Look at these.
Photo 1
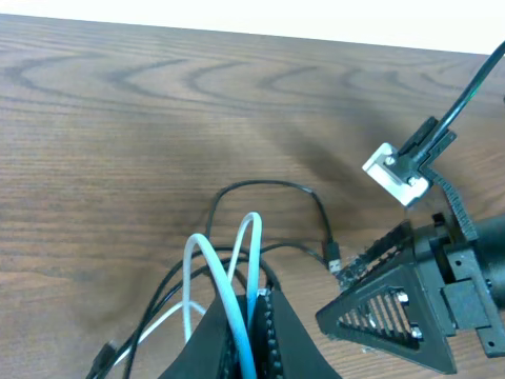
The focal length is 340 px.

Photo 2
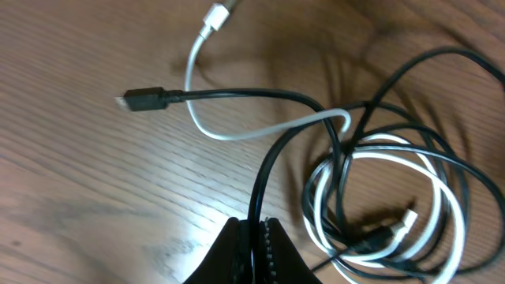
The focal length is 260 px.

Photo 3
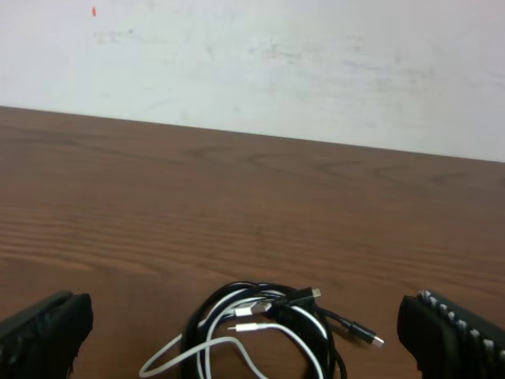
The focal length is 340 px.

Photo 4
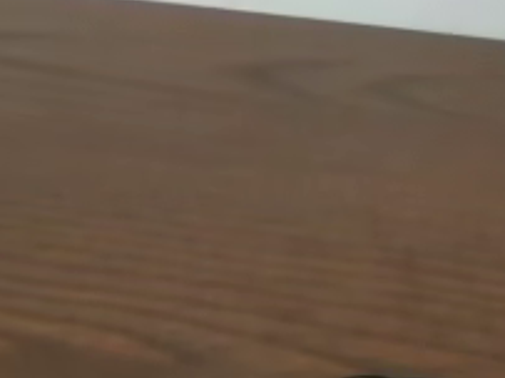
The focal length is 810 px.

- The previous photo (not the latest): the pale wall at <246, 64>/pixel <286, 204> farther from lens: The pale wall at <246, 64>.
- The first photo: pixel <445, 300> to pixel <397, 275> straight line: 28 mm.
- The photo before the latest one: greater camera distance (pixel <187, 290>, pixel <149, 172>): Pixel <149, 172>.
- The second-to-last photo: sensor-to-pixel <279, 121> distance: 589 mm.
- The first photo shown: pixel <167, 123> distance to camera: 415 mm.
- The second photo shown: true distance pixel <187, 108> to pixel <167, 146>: 32 mm.
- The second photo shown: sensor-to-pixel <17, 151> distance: 185 mm.
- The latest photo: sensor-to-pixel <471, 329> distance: 340 mm.
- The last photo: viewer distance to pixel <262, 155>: 441 mm.
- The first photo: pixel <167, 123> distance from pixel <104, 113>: 73 mm.
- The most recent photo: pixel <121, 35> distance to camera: 547 mm.
